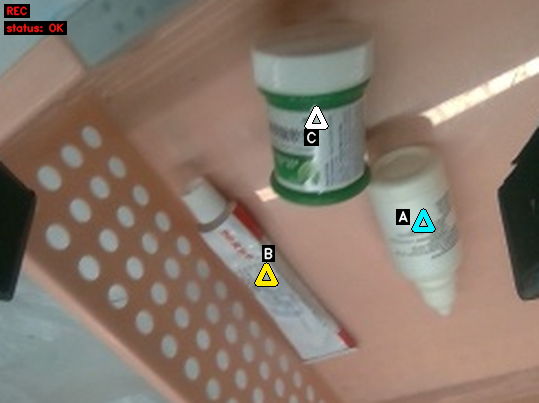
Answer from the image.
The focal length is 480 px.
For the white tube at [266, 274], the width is 2.3 cm.
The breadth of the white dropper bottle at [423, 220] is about 2.9 cm.
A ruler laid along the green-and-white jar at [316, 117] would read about 6.0 cm.
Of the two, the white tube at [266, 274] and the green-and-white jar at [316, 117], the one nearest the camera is the green-and-white jar.
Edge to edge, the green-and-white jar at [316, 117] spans 3.2 cm.
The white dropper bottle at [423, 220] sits 18.4 cm from the camera.
